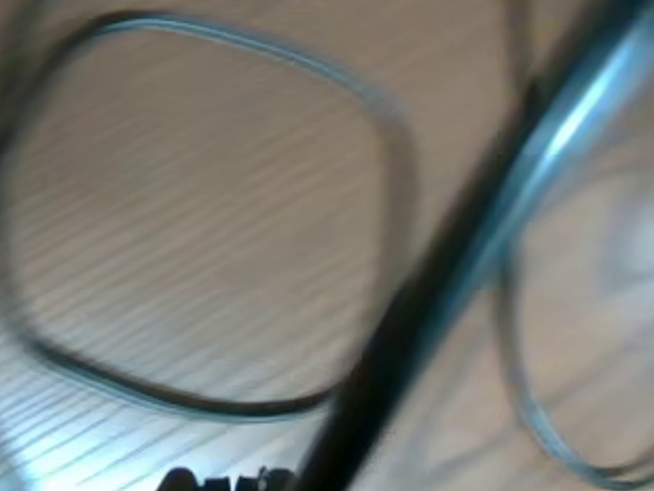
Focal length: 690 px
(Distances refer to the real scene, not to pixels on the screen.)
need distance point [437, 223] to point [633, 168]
Roughly 11.7 centimeters in a straight line.
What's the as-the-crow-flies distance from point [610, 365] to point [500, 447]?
Straight line: 7.2 centimeters.
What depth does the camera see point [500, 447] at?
I'd say 30.2 centimeters.
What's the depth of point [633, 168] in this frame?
Approximately 34.5 centimeters.
